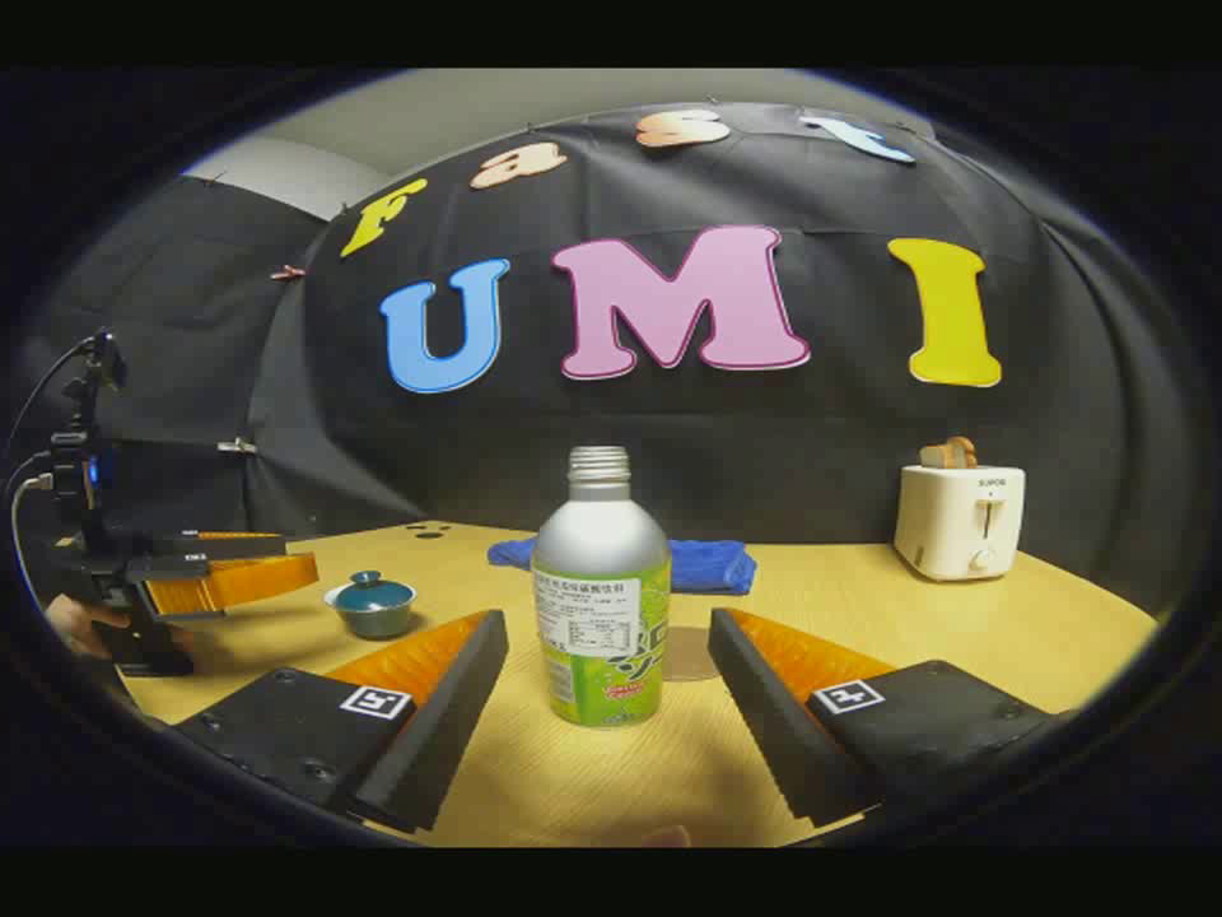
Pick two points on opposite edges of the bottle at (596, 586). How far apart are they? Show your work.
Actual size ≈ 6.8 cm
Opposite edges: (533, 583), (670, 590)
Apparent size = √((670 − 533)² + (590 − 583)²) = 137 px
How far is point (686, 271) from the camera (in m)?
0.479
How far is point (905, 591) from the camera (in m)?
0.333
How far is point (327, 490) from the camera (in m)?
0.662
